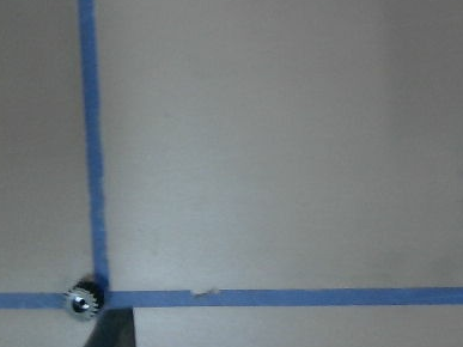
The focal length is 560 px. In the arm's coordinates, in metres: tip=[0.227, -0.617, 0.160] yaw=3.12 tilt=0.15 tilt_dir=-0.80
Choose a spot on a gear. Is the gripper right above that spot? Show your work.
Gear: pixel (83, 302)
Going straight down, the gripper lands at: (312, 216)
Error right in the picture ≈ -0.138 m
Error up in the picture ≈ -0.052 m
Picture right, in the arm's axes = (cos(yaw), sin(yaw)) = (cos(3.12), sin(3.12)) = (-1.000, 0.022)
Picture up, in the arm's axes = (-sin(yaw), cos(yaw)) = (-0.022, -1.000)
Move = error right × picture right + error up × picture up = -0.138 × (-1.000, 0.022) + (-0.052) × (-0.022, -1.000) = (0.139, 0.049) m
Goal = tip + move = (0.227, -0.617) + (0.139, 0.049) = (0.366, -0.568) m
Length of the move = √(0.139² + 0.049²) = 0.147 m
Lined up (within 0.02 m)? 0.147 ≥ 0.02, so no
